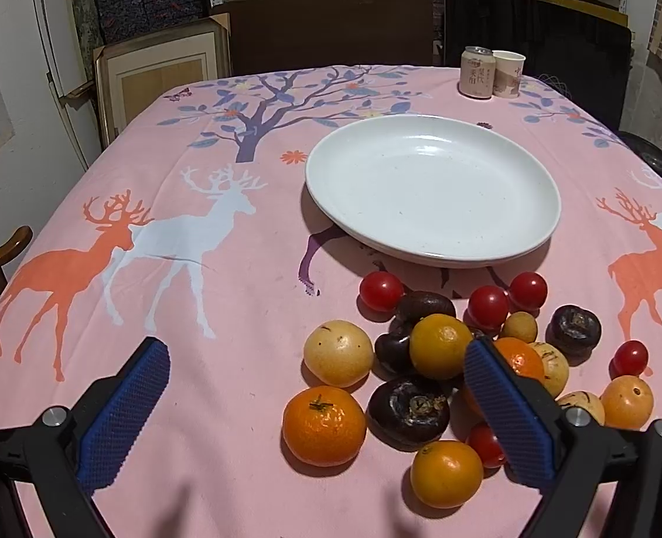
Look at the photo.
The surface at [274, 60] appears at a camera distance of 1.28 m.
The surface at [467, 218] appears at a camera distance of 0.32 m.
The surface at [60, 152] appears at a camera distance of 1.15 m.
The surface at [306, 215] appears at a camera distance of 0.34 m.
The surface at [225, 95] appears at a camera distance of 0.60 m.
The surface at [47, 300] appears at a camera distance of 0.25 m.
